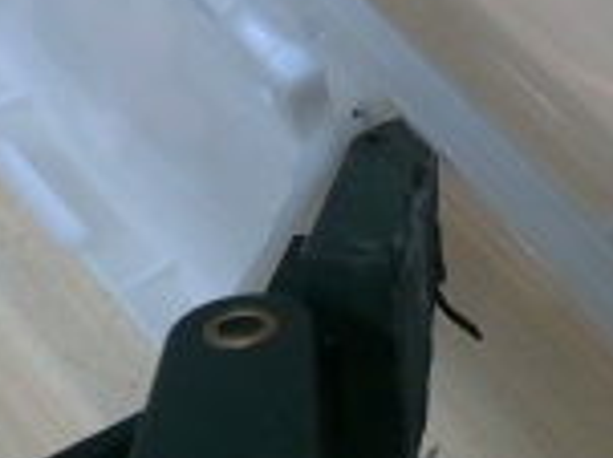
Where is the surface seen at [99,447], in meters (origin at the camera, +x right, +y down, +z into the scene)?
(-0.015, 0.016, 0.073)

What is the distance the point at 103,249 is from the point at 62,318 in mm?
16

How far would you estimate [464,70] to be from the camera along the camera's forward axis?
0.593 feet

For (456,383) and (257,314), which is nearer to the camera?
(257,314)

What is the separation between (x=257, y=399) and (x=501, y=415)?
0.375 ft

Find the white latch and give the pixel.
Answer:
[99,79]

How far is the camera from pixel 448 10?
18.4 cm

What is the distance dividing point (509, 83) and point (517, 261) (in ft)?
0.122

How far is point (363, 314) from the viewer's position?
76 millimetres

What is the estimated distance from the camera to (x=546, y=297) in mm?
170

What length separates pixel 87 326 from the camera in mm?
193

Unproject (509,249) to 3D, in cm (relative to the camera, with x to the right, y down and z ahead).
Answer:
(4.0, 0.4, 17.3)

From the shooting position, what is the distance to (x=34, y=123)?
0.203 m

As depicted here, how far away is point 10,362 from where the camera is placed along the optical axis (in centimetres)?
19.5

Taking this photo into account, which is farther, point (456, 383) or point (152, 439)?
point (456, 383)

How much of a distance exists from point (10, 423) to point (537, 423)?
103mm

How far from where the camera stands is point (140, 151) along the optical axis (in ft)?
0.636
